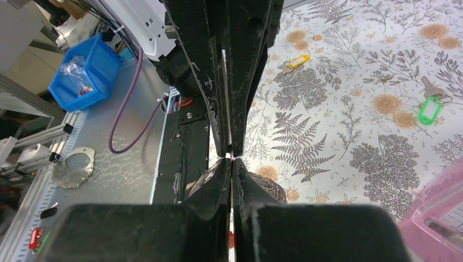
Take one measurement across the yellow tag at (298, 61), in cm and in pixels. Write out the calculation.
Actual size ≈ 5.0 cm
Edges: (289, 67), (308, 55)
Size in the image = sqrt((308 - 289)^2 + (67 - 55)^2) = 22 px
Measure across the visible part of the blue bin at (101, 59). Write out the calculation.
Actual size ≈ 24.4 cm
Edges: (55, 98), (115, 53)
Size in the image = sqrt((115 - 55)^2 + (98 - 53)^2) = 75 px
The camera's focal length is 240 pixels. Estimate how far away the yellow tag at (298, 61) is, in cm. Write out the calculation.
Distance = focal length * actual size / size in the image = 240 * 5.0 / 22 = 54.5 cm
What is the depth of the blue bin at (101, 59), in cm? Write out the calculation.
Distance = focal length * actual size / size in the image = 240 * 24.4 / 75 = 78.1 cm
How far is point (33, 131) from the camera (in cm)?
222.0
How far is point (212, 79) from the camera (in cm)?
12.5
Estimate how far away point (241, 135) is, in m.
0.143
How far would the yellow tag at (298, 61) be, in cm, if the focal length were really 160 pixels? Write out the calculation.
Distance = focal length * actual size / size in the image = 160 * 5.0 / 22 = 36.4 cm
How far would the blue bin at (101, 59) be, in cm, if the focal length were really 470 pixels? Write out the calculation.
Distance = focal length * actual size / size in the image = 470 * 24.4 / 75 = 152.9 cm
